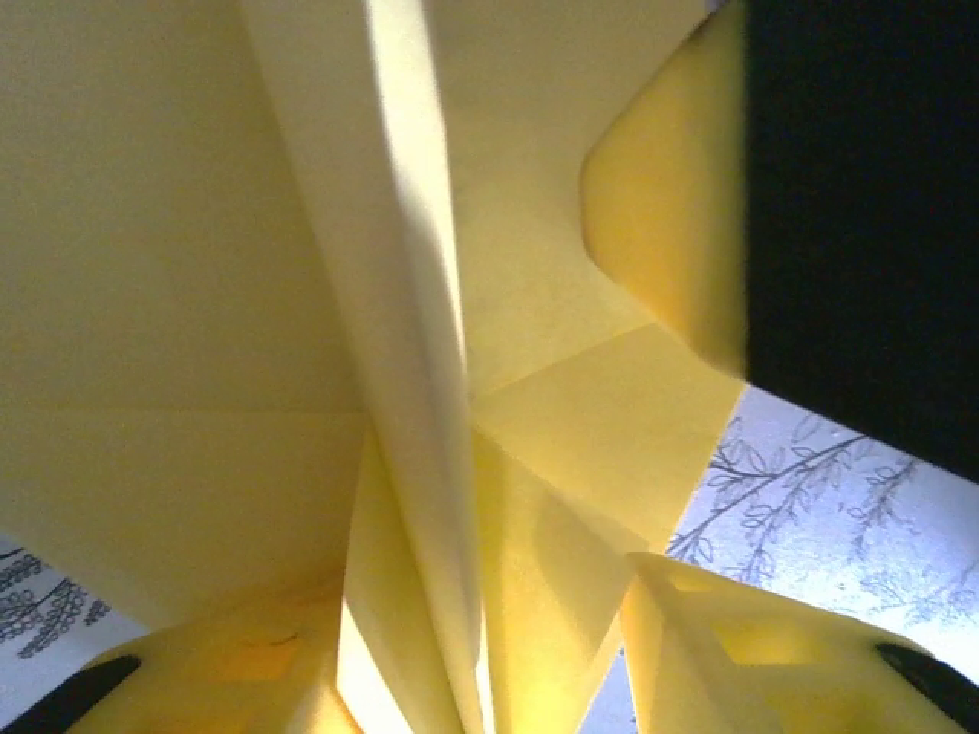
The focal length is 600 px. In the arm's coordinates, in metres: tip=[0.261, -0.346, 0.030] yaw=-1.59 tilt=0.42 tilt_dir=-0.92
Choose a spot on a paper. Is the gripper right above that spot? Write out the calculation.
Paper: pixel (231, 306)
Spot straight below the gripper: (484, 553)
Offset right in the picture ≈ -0.037 m
Offset up in the picture ≈ 0.045 m
Picture right, in the arm's axes = (cos(yaw), sin(yaw)) = (cos(-1.59), sin(-1.59)) = (-0.019, -1.000)
Picture up, in the arm's axes = (-sin(yaw), cos(yaw)) = (1.000, -0.019)
Move = offset right × picture right + offset up × picture up = -0.037 × (-0.019, -1.000) + 0.045 × (1.000, -0.019) = (0.046, 0.036) m
New position = tip + move = (0.261, -0.346) + (0.046, 0.036) = (0.307, -0.310) m
Distance to move = √(0.046² + 0.036²) = 0.058 m
Lined up (within 0.02 m)? 0.058 ≥ 0.02, so no
